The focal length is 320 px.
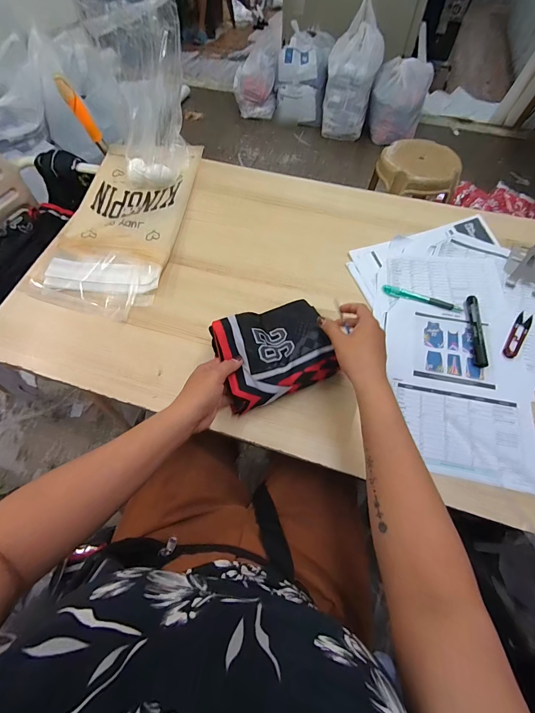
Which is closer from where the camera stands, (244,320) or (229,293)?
(244,320)

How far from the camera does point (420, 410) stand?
479mm

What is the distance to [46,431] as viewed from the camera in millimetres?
1143

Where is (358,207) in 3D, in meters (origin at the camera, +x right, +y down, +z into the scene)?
(0.197, -0.321, 0.693)

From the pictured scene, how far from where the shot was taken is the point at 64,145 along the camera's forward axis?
1.70 meters

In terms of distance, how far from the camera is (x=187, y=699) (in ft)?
0.59

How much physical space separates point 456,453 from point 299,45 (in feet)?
8.78

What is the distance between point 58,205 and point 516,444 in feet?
3.79

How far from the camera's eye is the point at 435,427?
18.41 inches

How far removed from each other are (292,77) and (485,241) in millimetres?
2246

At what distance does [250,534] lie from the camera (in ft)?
1.35

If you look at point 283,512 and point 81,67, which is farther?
point 81,67

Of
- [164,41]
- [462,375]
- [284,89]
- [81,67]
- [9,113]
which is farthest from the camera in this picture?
[284,89]

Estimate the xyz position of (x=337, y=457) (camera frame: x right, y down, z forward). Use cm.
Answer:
(9.9, 14.4, 45.6)

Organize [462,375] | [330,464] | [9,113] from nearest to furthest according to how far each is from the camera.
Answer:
[330,464] < [462,375] < [9,113]

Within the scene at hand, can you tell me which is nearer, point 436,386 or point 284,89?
point 436,386

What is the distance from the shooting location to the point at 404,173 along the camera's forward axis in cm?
126.6

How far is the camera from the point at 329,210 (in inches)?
27.33

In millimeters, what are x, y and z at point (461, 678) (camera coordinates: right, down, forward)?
(134, 222, 222)

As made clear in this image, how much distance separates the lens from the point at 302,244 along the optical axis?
0.64 meters

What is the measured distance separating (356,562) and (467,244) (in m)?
0.59

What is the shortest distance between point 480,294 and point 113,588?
0.65 m

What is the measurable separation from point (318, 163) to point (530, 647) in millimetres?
2298
